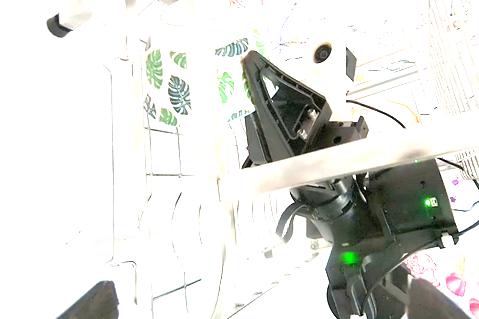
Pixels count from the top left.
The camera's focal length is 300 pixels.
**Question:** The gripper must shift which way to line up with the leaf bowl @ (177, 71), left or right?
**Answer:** Should be left.

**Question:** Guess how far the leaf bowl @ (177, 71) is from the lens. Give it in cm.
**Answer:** Approximately 20.2cm.

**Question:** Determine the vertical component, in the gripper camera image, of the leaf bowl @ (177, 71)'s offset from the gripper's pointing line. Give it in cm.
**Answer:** 2.9cm up in the wrist view.

